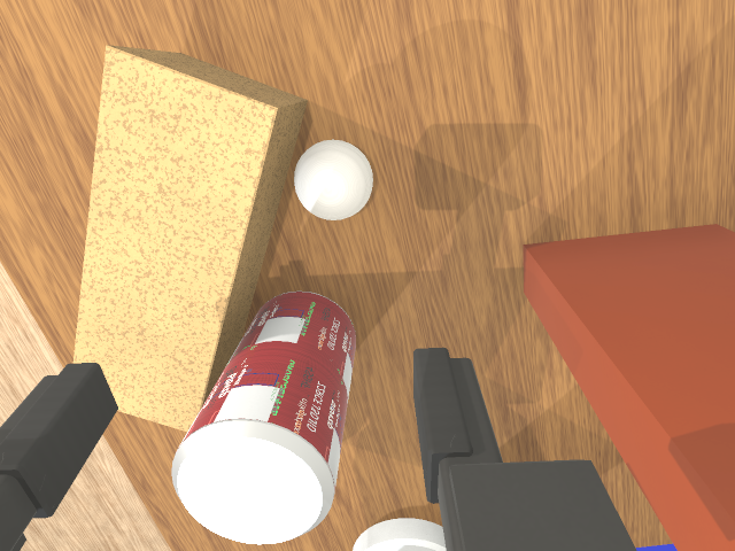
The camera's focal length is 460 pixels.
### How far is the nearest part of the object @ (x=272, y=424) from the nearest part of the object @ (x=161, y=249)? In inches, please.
0.2 inches.

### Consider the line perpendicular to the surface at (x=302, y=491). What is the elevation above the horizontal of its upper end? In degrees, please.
90 deg.

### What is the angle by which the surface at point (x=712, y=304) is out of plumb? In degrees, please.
0 deg.

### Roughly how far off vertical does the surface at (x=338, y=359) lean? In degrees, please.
0 deg.

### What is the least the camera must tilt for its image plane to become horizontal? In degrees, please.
23 deg.

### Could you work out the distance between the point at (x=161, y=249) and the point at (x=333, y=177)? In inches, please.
3.3 inches.

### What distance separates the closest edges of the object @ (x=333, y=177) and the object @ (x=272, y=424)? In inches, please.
2.1 inches.

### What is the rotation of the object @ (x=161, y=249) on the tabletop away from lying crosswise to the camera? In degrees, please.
71 deg.

